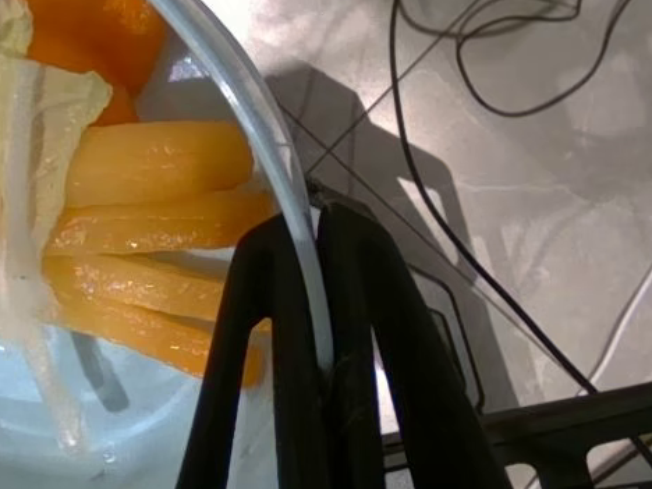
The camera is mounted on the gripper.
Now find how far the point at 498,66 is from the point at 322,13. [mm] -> 197 mm
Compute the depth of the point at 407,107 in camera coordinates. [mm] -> 1010 mm
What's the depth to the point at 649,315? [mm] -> 1096 mm
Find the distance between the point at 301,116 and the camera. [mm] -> 1016 mm
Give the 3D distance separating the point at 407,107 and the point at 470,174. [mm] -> 105 mm
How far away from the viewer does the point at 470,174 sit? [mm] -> 1035 mm
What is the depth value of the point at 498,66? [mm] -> 991 mm
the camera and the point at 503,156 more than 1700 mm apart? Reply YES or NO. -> NO
